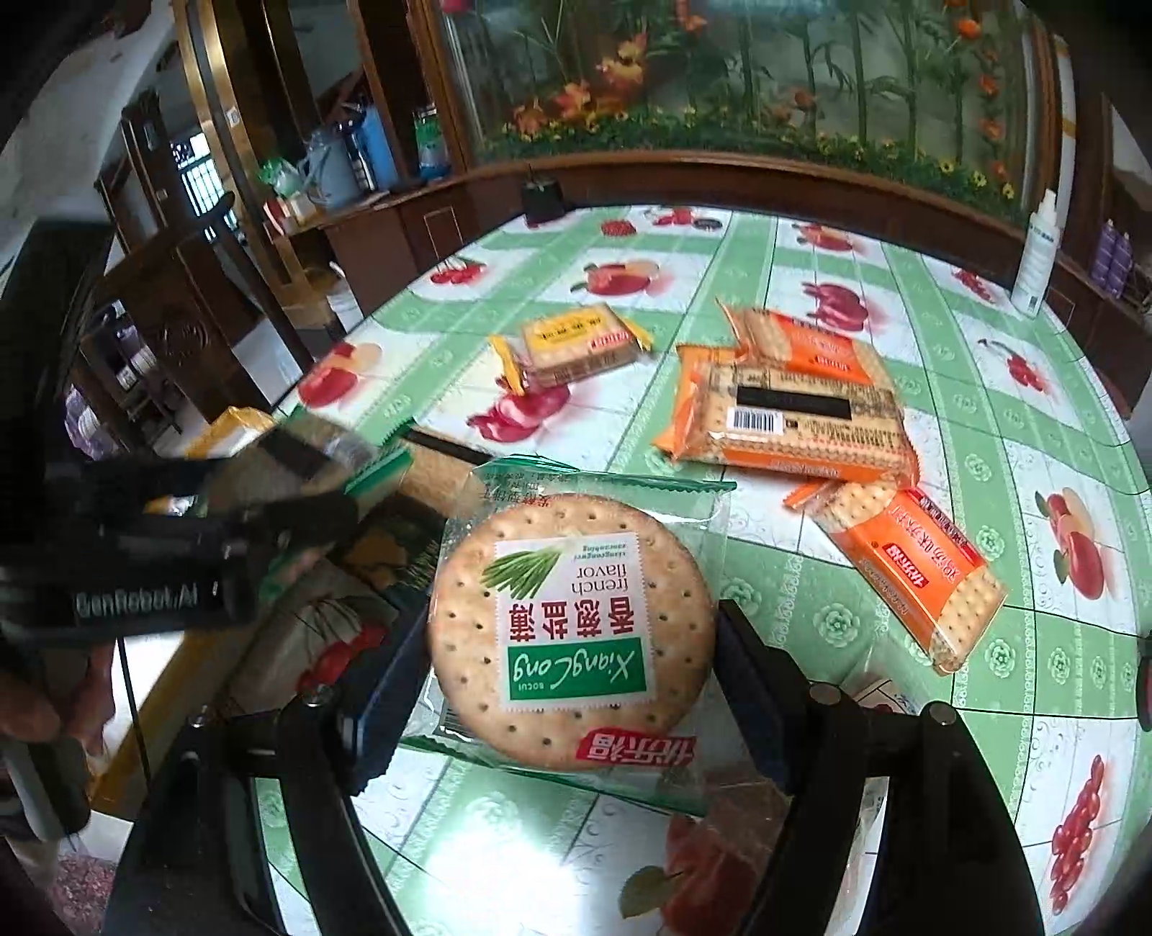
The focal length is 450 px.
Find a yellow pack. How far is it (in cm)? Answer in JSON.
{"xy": [577, 339], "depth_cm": 28.3}
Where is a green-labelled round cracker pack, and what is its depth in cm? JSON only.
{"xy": [569, 634], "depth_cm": 10.0}
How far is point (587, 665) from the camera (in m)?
0.097
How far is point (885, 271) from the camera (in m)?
0.342
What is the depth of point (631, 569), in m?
0.108
